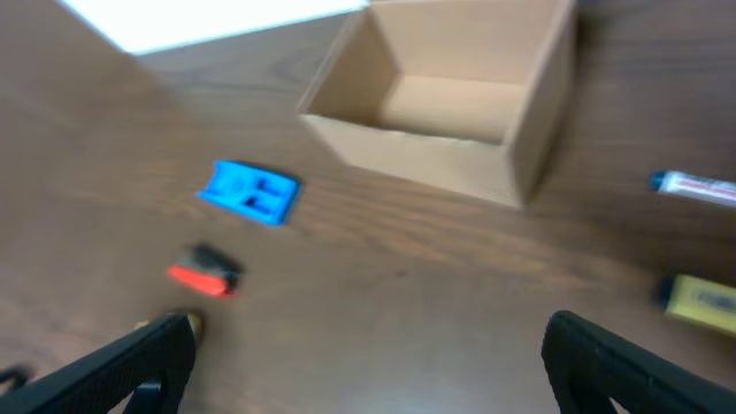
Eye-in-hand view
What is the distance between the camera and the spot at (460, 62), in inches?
about 14.8 inches
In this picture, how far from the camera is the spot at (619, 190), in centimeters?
about 28.6 centimeters
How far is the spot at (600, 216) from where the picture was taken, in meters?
about 0.284 meters
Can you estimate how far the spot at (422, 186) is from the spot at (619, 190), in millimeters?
about 160 millimeters
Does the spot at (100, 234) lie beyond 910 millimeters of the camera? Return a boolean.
false
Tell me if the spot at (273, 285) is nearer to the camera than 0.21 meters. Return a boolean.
false
